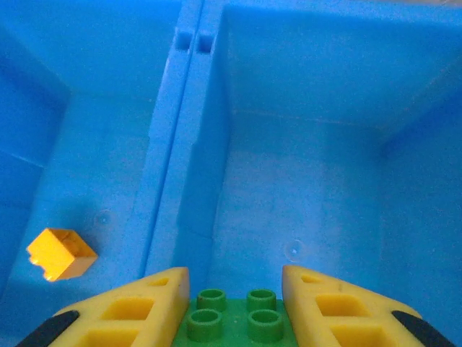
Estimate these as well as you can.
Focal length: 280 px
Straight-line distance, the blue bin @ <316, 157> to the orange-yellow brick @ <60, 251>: 20.1 cm.
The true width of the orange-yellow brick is 4.1 cm.
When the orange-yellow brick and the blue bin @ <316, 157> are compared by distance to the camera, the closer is the orange-yellow brick.
